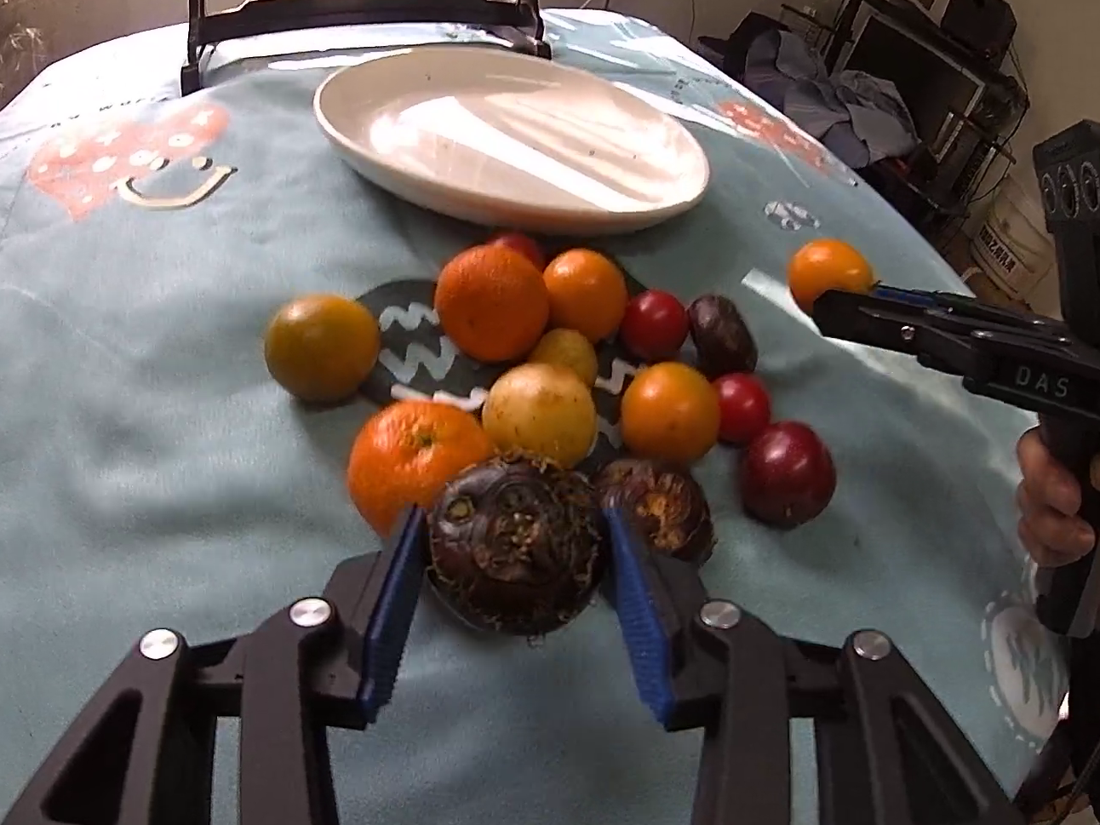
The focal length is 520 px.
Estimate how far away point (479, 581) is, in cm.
9.4
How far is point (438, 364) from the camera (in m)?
0.206
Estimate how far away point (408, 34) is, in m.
0.470
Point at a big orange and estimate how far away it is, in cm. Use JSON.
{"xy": [587, 288], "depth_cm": 20.6}
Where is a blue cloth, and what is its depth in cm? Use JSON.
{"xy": [71, 457], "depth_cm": 14.1}
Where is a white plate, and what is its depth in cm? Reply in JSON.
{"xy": [482, 134], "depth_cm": 32.1}
